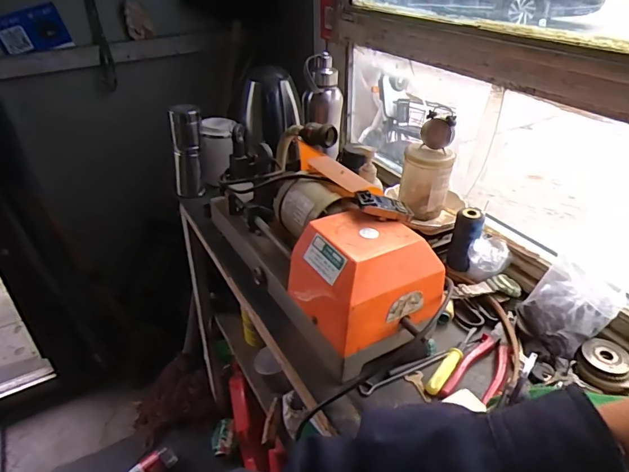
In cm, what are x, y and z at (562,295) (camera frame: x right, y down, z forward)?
(32.9, 7.9, 58.1)

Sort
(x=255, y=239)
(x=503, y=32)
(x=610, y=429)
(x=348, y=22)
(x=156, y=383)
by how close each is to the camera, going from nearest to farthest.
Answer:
(x=610, y=429)
(x=503, y=32)
(x=255, y=239)
(x=348, y=22)
(x=156, y=383)

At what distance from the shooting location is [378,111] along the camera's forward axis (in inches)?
92.20

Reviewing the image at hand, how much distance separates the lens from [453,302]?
2.106 feet

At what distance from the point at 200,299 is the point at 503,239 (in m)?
0.795

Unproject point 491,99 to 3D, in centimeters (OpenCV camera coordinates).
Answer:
(26.3, -20.2, 64.9)

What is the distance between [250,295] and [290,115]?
1.319 feet

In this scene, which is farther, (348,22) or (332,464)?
(348,22)

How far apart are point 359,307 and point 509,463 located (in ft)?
0.934

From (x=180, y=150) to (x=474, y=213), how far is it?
576 millimetres

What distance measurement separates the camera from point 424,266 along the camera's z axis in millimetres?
528

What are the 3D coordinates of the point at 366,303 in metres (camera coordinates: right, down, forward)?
(0.059, 0.076, 0.493)

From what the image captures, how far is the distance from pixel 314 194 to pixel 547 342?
371mm

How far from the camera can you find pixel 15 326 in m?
1.568

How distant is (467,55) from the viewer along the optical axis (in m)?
0.636

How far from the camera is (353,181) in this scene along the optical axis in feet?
2.017

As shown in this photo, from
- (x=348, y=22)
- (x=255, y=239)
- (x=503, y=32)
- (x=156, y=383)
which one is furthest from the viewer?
(x=156, y=383)

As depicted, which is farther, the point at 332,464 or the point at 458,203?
the point at 458,203

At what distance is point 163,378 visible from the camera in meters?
1.280

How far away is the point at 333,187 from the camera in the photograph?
2.009 feet

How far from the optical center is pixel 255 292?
0.679 m

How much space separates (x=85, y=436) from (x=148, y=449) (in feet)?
0.624

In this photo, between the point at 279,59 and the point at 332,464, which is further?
the point at 279,59
